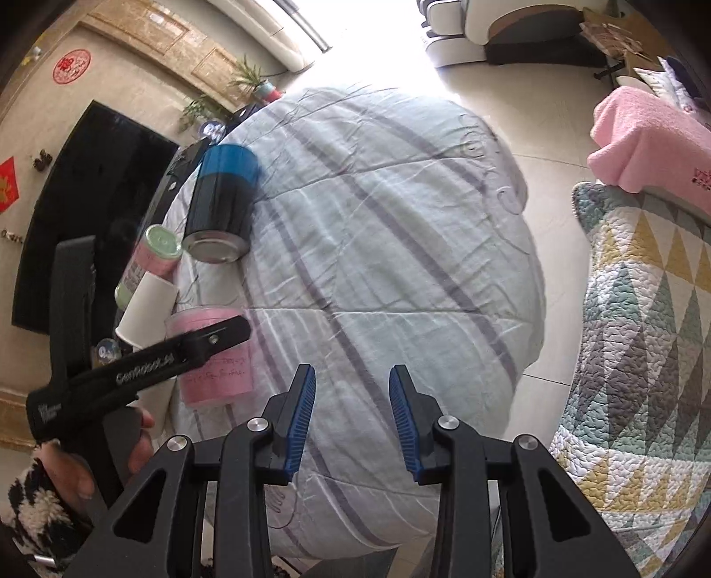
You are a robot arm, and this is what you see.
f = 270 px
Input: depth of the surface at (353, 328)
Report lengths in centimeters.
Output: 16.3
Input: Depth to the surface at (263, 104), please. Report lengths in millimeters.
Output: 1745
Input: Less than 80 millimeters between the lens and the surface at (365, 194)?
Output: no
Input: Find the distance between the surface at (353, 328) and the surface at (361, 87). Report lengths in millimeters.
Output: 242
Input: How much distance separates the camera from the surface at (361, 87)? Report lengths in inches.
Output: 8.5
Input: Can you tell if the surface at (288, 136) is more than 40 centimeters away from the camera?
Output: no
